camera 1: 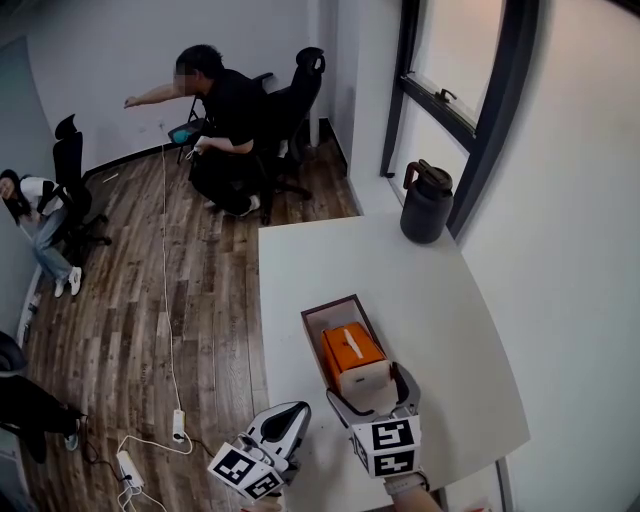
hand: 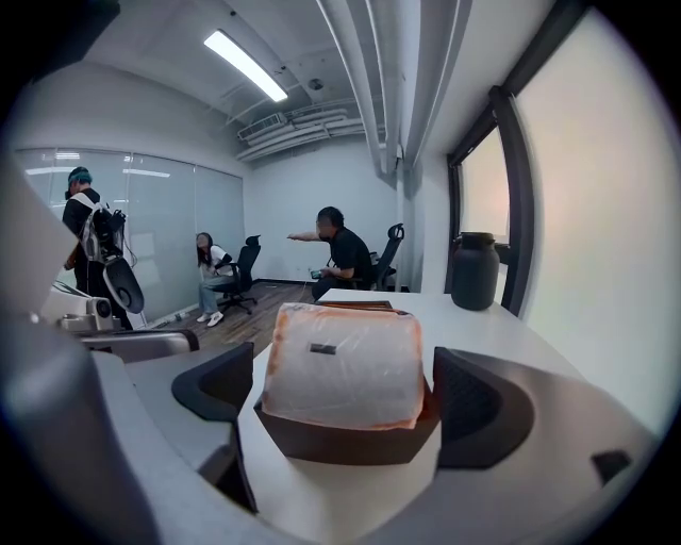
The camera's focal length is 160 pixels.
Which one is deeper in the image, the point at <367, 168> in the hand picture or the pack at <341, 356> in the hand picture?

The point at <367, 168> in the hand picture lies farther out.

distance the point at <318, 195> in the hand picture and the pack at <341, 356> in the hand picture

It's about 3.04 m.

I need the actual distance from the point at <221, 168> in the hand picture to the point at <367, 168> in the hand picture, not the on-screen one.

Somewhere around 2.74 m.

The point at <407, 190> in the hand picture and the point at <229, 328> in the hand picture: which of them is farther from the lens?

The point at <407, 190> in the hand picture is further away.

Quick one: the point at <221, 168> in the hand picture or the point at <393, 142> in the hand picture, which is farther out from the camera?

That's the point at <221, 168> in the hand picture.

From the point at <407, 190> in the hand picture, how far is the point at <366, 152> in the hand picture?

The distance is about 0.99 m.

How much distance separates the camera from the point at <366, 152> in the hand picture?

Estimated at 2.38 m.

